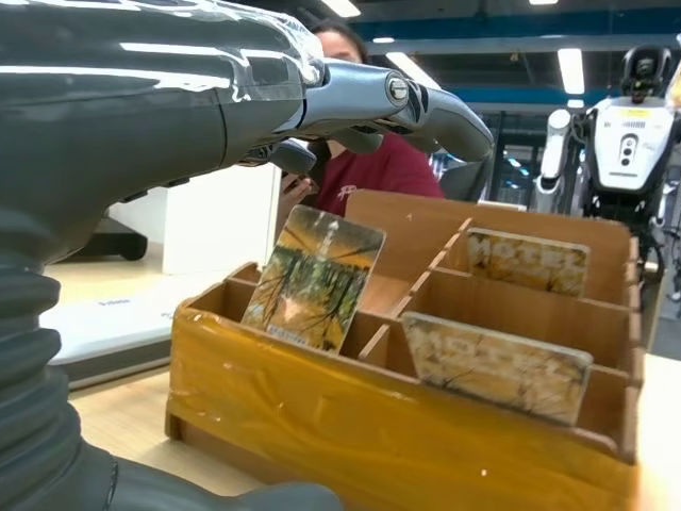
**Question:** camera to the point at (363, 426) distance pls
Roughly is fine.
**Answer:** 0.18 meters.

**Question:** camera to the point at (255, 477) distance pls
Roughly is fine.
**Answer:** 0.22 meters.

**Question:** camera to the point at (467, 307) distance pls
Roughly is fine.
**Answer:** 0.24 meters.

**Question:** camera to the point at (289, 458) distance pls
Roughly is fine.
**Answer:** 0.20 meters.

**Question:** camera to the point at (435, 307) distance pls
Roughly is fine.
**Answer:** 0.25 meters.

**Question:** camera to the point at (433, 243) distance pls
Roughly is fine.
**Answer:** 0.33 meters.

